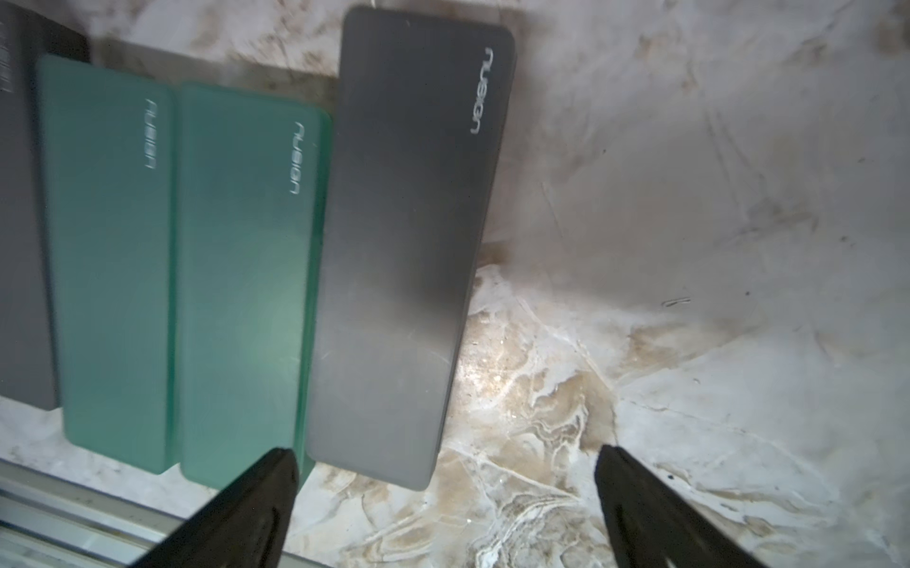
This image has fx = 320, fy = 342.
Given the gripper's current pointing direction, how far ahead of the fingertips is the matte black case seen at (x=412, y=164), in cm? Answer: 7.2 cm
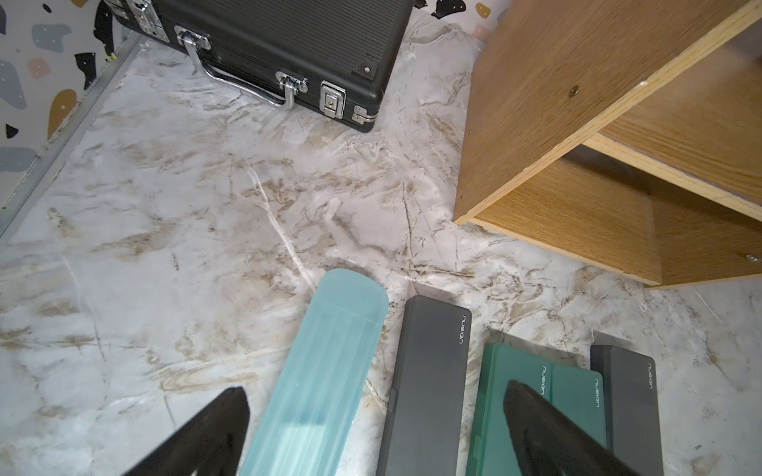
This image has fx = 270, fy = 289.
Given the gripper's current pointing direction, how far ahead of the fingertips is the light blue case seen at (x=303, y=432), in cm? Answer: 8.2 cm
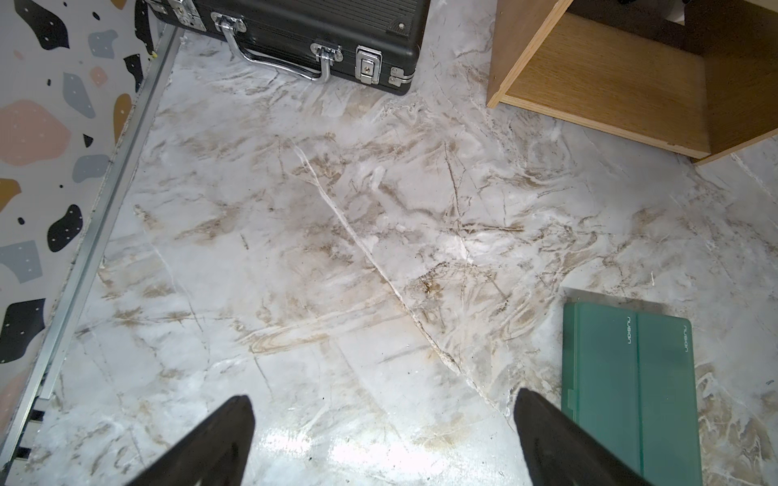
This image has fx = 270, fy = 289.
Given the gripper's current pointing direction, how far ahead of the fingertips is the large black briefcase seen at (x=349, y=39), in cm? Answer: 27.2 cm
